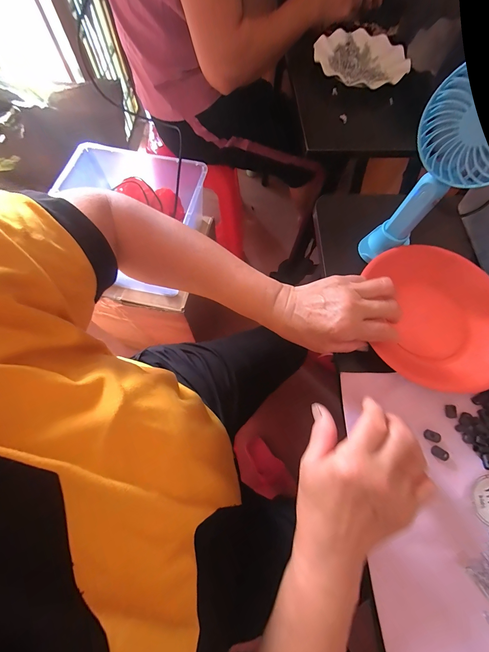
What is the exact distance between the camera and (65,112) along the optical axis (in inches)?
32.40

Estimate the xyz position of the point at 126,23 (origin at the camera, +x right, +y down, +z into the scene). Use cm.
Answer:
(-23.6, -60.9, 53.5)

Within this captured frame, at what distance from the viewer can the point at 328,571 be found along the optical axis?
210mm

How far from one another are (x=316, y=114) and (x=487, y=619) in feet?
2.53

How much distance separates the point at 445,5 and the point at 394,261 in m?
0.61

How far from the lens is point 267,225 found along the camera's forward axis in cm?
140.5

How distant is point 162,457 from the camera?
0.19 m

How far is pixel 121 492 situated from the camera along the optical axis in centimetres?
16.3

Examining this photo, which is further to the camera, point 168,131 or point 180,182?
point 168,131

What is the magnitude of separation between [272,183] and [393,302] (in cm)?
136.9

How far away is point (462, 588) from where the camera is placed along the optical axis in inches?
9.94

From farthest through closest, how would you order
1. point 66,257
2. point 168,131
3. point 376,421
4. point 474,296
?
1. point 168,131
2. point 474,296
3. point 376,421
4. point 66,257

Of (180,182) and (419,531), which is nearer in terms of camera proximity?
(419,531)

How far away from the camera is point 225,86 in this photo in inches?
20.63

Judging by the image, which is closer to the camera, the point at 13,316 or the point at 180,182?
the point at 13,316

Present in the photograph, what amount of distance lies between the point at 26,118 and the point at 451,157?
1.09m

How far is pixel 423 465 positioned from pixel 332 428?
0.08 m

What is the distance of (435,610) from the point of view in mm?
246

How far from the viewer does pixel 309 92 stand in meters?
0.53

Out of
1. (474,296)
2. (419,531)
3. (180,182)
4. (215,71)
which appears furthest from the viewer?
(180,182)

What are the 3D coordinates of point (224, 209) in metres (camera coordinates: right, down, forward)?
(-0.075, -0.428, 0.978)

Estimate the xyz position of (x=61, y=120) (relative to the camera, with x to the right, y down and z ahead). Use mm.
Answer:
(-571, -639, 828)

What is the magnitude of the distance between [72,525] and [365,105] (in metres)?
0.74
